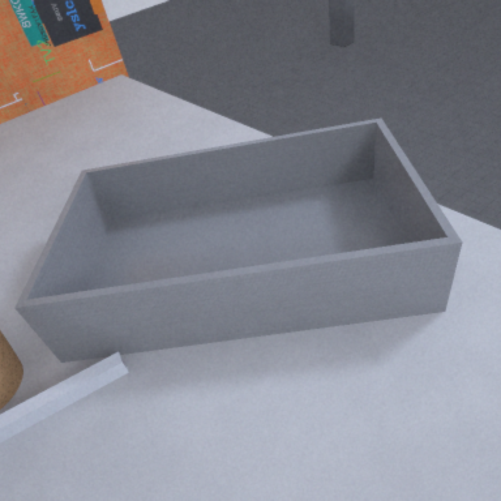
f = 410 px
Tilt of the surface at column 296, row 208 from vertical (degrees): 90
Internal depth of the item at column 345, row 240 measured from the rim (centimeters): 5.5
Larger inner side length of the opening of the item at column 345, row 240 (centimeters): 24.9
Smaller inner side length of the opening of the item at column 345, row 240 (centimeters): 14.6
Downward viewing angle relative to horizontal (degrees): 42
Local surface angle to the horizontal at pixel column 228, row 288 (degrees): 90
